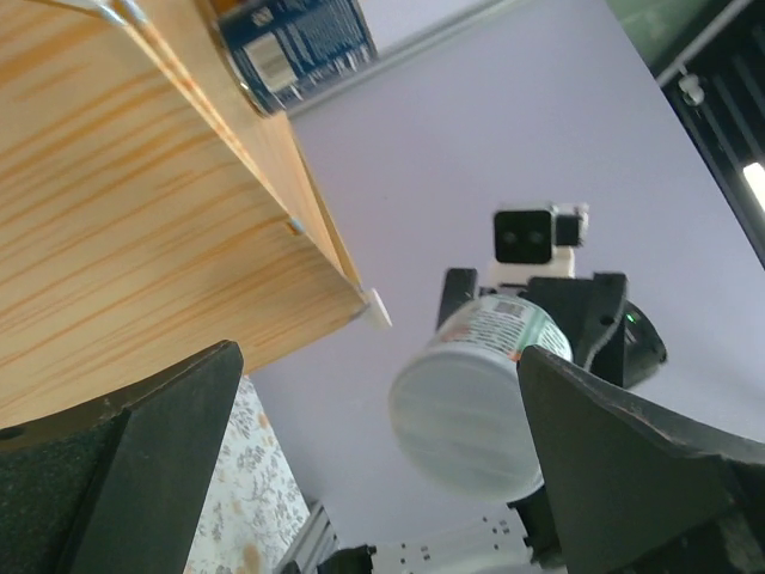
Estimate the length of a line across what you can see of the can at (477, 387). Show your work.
Real size ≈ 9.0 cm
Edge pixels: (454, 491), (498, 294)
Size in pixels = sqrt((498 - 454)^2 + (491 - 294)^2) = 202 px
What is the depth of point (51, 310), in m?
0.229
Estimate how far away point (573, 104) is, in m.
0.895
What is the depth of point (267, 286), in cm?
28.9
